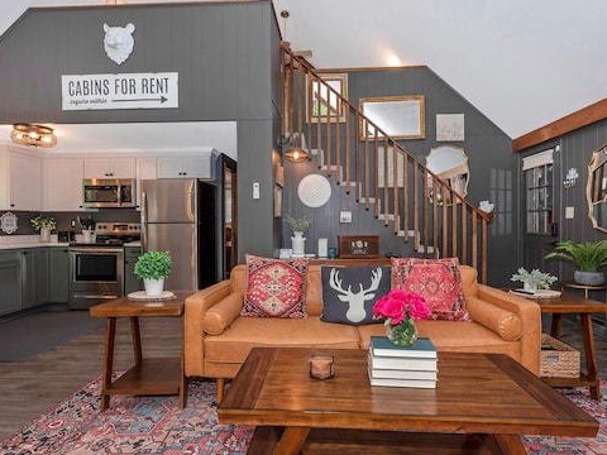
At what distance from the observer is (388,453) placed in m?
1.71

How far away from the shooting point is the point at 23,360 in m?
3.47

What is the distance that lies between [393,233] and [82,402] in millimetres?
3822

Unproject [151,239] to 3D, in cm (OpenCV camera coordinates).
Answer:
(-207, 16, 539)

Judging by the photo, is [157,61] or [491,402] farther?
[157,61]

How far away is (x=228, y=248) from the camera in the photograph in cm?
665

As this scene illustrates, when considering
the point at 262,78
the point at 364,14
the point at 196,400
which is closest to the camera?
the point at 196,400

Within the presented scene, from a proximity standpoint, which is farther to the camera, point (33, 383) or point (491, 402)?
point (33, 383)

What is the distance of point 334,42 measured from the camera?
19.4ft

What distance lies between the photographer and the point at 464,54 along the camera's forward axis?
16.6 ft

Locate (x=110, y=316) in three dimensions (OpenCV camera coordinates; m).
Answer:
(-1.23, 0.57, 2.53)

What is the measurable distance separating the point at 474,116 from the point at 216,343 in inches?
216

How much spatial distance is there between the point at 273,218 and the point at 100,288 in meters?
3.08

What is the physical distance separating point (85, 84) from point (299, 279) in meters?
3.01

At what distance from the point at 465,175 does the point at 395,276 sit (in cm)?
388

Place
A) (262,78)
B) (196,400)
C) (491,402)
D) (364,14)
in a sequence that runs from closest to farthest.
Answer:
(491,402), (196,400), (262,78), (364,14)

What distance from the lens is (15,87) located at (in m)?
4.07

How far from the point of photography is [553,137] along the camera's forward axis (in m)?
5.03

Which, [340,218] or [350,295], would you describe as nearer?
[350,295]

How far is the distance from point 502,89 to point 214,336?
4883 millimetres

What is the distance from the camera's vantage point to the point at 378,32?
5548 mm

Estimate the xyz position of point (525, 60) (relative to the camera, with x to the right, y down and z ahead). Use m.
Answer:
(2.48, -1.87, 4.37)

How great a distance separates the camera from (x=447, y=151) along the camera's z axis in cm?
621
